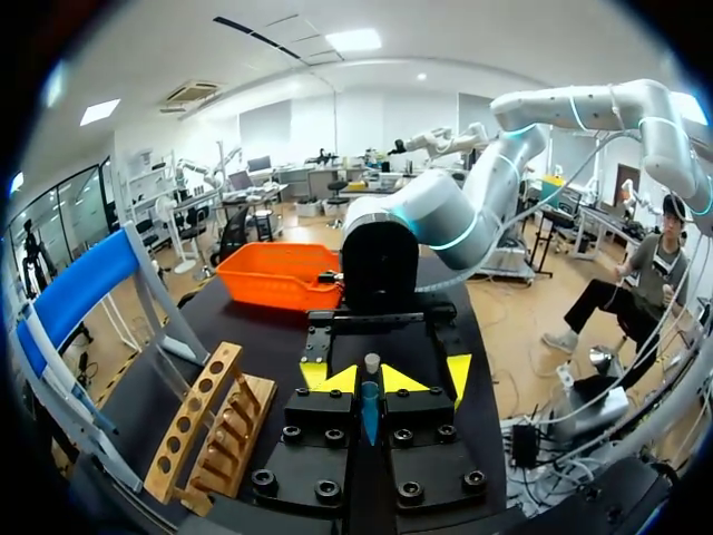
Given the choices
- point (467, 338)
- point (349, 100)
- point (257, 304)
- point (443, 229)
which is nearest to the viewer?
point (443, 229)

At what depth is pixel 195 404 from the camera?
188 mm

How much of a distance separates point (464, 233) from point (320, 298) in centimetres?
27.6

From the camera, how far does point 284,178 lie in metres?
4.832

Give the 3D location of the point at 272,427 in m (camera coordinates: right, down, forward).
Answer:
(-0.128, 0.200, 0.254)

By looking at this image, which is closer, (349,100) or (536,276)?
(536,276)

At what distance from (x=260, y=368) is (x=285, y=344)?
0.214 feet

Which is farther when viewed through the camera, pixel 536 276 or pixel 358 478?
pixel 536 276

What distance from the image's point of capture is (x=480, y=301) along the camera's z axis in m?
1.710

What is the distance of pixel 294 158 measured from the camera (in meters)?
4.784

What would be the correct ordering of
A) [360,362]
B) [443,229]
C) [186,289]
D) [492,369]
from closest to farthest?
[443,229], [360,362], [492,369], [186,289]

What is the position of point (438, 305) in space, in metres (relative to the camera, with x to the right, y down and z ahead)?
(0.067, 0.025, 0.216)

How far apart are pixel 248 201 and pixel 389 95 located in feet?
13.109

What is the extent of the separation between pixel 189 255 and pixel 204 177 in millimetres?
1117

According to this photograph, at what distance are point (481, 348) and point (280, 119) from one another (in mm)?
5940

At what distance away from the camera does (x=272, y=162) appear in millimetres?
4878

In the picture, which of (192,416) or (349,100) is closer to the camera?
(192,416)

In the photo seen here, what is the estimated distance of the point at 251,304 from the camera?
488 mm

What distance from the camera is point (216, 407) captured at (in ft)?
0.872

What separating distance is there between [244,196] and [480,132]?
6.192 feet

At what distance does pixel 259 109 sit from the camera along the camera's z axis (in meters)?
4.188

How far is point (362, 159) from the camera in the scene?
3.868 m

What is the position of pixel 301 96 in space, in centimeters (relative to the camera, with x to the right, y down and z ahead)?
(-146.1, -401.9, 390.0)
